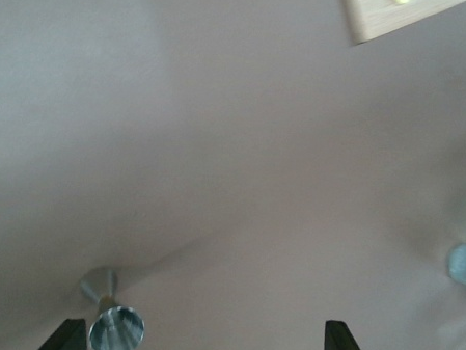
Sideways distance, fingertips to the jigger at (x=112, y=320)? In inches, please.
3.9 inches left
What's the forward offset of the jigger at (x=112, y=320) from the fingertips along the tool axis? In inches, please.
~7.3 inches
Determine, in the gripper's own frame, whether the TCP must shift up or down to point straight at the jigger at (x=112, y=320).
down
